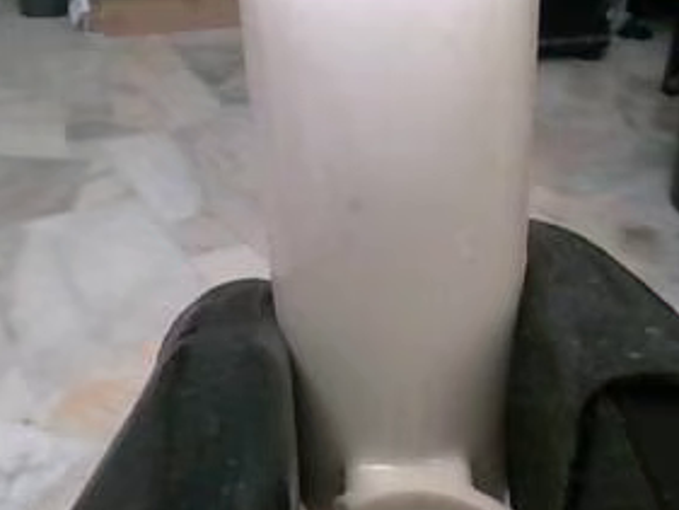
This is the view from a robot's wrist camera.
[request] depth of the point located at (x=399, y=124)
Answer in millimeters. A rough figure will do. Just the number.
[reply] 70
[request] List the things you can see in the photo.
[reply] A pale, smooth upright object, two dark gripper fingers, a marble-patterned floor, a brown box-like item and some dark items in the background.
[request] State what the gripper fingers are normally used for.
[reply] They are normally used for grasping and holding objects.
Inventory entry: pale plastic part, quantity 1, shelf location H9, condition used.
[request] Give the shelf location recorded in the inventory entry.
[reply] The shelf location is H9.
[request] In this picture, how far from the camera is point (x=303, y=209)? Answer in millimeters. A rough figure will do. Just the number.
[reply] 75
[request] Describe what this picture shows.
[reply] A smooth off-white object stands upright between two dark gripper fingers, with a pale stone-patterned floor behind it.
